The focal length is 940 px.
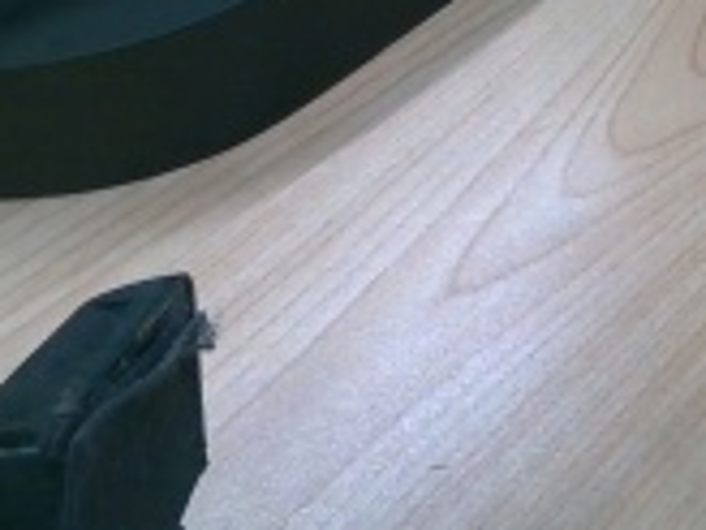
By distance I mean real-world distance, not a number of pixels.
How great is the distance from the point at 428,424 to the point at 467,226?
0.135 feet

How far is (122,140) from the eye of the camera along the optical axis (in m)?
0.174

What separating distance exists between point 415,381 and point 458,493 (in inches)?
0.80

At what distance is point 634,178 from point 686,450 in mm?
56

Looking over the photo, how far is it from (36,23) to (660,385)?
156 millimetres

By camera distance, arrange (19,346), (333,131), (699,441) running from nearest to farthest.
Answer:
(699,441) → (19,346) → (333,131)

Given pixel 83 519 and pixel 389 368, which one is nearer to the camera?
pixel 83 519

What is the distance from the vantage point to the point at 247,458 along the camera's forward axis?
143 millimetres

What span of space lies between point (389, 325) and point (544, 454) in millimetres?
34

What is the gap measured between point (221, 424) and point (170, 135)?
59 mm

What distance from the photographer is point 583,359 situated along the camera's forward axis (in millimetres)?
148

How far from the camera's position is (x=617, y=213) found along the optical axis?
16.7cm

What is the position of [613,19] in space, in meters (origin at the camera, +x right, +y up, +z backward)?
(0.057, 0.054, -0.202)

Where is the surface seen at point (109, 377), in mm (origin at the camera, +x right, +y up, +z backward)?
(-21, -10, -81)

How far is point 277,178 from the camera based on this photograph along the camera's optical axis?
0.179 m

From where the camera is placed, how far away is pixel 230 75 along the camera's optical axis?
174mm

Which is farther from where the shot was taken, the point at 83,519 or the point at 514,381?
the point at 514,381

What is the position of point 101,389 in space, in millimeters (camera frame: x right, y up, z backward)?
(-21, -10, -79)

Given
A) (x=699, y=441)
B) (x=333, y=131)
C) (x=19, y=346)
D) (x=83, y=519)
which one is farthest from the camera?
(x=333, y=131)

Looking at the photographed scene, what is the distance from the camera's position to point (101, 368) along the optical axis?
81mm

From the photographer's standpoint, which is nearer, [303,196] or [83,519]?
[83,519]

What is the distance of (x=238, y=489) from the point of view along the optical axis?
14.0 centimetres

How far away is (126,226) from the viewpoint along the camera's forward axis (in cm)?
17.5
